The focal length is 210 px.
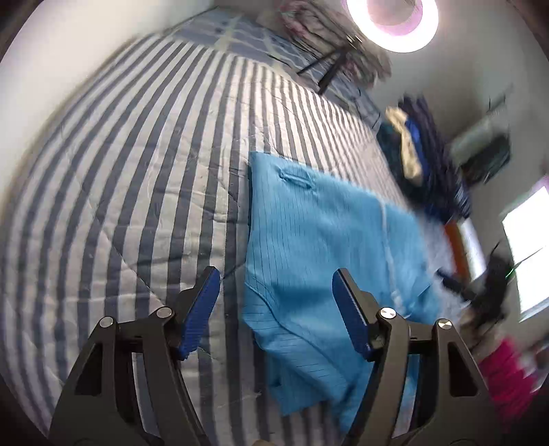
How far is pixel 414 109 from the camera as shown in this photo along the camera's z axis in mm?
408

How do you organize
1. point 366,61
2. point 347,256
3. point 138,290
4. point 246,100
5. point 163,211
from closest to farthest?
1. point 138,290
2. point 163,211
3. point 347,256
4. point 246,100
5. point 366,61

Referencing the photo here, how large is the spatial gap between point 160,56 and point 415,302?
0.530 meters

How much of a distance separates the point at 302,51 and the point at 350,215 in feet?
3.102

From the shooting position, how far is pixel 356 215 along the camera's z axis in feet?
0.763

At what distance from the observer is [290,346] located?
0.131 m

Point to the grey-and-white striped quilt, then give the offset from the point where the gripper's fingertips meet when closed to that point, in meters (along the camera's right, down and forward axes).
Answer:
(137, 192), offset (-0.108, -0.055, 0.009)

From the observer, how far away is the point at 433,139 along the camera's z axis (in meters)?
0.378

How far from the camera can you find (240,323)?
0.142 meters

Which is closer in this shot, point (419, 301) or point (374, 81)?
point (419, 301)

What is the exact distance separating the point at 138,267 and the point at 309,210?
15.6 centimetres

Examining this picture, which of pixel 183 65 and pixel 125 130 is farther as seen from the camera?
pixel 183 65

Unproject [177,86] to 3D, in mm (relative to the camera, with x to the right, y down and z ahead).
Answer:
(-129, -173, 216)

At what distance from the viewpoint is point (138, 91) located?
0.584 ft

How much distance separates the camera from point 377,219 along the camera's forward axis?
0.821 feet

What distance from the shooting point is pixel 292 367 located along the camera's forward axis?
124 millimetres

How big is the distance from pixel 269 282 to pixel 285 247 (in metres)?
0.033

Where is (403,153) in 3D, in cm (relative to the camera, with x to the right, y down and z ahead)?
(32.3, -16.2, 44.3)
